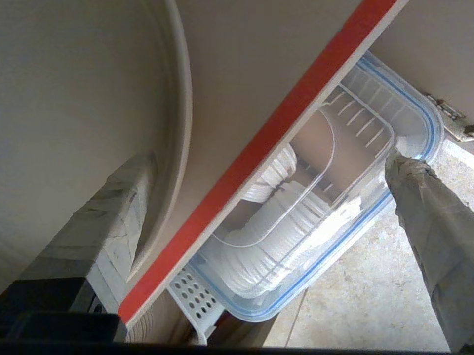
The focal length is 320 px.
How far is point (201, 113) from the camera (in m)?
0.142
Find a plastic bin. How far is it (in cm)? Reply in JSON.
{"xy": [281, 237], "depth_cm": 35.1}
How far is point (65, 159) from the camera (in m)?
0.172
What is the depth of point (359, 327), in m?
0.625
